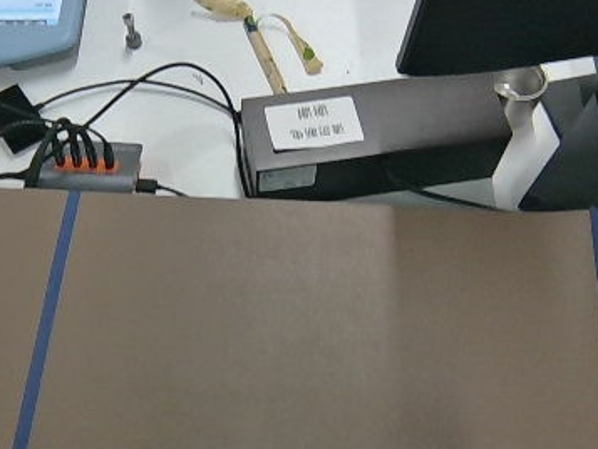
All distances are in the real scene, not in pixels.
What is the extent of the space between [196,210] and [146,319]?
90 mm

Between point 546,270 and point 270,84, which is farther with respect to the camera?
point 270,84

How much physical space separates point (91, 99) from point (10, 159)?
95 millimetres

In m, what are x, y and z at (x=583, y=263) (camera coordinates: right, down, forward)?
(0.200, 0.028, 0.560)

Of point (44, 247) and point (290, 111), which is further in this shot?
point (290, 111)

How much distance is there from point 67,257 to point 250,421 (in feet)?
0.580

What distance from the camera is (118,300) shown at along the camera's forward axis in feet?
1.757

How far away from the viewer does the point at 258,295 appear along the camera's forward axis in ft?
1.774

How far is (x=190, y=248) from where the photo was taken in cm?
55.4

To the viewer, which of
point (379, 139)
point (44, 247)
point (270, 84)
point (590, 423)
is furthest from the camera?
point (270, 84)

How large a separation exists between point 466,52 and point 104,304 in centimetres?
30.1

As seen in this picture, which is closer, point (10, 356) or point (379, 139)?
point (10, 356)

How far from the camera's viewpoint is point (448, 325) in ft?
1.763

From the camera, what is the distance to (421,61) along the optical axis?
533 millimetres

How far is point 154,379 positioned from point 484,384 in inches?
8.68

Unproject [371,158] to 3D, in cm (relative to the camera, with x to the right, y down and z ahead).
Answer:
(5.4, -5.0, 59.6)

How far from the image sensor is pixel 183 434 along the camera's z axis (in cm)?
49.8

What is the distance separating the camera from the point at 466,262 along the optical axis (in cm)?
55.7

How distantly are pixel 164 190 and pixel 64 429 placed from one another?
20.8 centimetres

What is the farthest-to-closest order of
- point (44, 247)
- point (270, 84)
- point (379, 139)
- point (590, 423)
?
1. point (270, 84)
2. point (379, 139)
3. point (44, 247)
4. point (590, 423)

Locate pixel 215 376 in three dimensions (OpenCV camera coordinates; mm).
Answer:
(-56, 102, 516)

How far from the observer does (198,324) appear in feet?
1.740

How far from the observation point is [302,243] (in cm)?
55.8
